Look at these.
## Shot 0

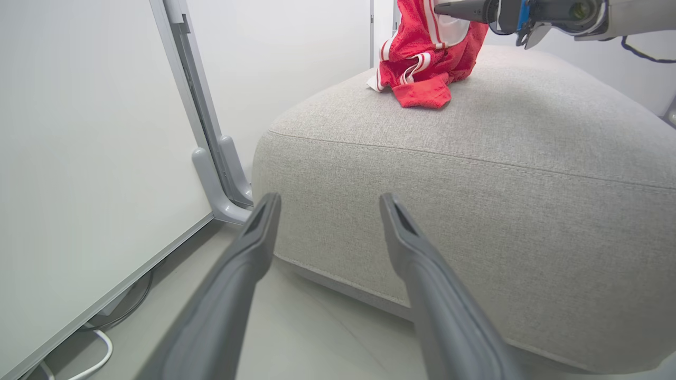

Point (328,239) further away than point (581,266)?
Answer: yep
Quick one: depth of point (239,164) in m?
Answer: Looks like 0.686 m.
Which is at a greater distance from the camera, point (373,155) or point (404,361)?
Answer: Farther: point (404,361)
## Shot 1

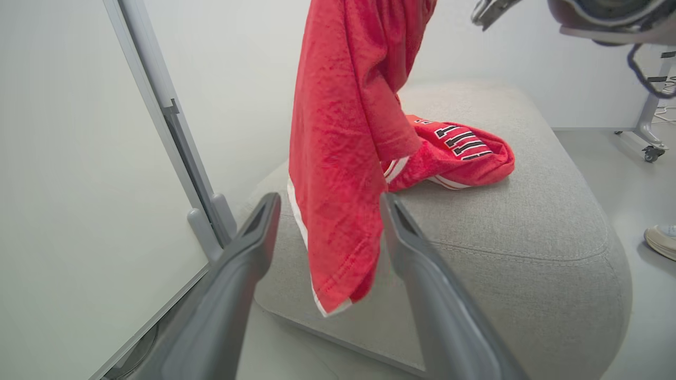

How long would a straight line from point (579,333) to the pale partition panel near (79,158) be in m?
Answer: I'd say 0.752 m.
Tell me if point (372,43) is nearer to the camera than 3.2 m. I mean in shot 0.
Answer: yep
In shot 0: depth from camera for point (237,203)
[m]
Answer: It's about 0.709 m away.
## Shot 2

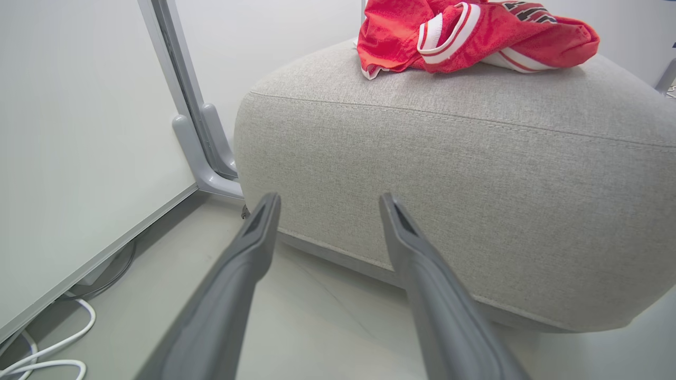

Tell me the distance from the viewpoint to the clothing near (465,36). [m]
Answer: The depth is 0.255 m.
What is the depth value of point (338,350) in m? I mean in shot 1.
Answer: Its depth is about 0.532 m.
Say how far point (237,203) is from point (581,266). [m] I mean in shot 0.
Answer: Looks like 0.695 m.
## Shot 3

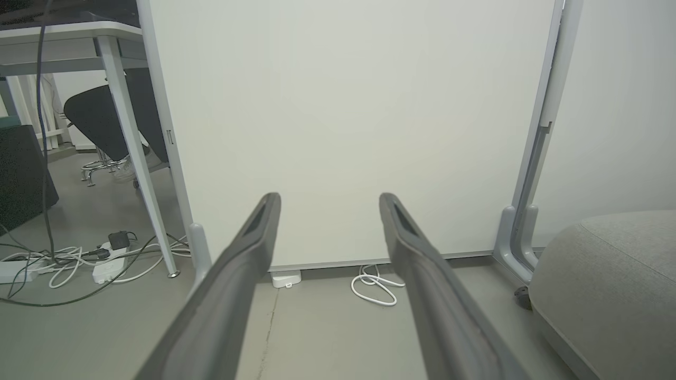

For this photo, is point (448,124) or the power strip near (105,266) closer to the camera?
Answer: It looks like point (448,124) is nearer.
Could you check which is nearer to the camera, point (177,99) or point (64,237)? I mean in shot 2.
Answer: Going with point (64,237).
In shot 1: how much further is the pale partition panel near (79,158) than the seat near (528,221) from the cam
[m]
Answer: Estimated 0.149 m.
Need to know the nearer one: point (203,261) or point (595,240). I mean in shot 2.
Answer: The nearer one is point (595,240).
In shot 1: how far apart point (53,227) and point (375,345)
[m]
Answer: roughly 0.565 m
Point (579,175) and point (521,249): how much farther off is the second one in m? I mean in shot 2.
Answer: Close to 0.043 m.
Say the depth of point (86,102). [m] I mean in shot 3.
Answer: Maybe 1.302 m.
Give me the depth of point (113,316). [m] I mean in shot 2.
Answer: Roughly 0.439 m.
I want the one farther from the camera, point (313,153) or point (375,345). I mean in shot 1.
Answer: Point (375,345) is more distant.
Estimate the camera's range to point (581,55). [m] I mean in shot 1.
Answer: About 0.953 m from the camera.
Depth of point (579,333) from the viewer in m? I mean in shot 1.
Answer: 0.247 m or so.
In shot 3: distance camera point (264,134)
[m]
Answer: It's 0.668 m away.
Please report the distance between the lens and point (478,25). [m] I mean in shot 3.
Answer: 0.614 m.
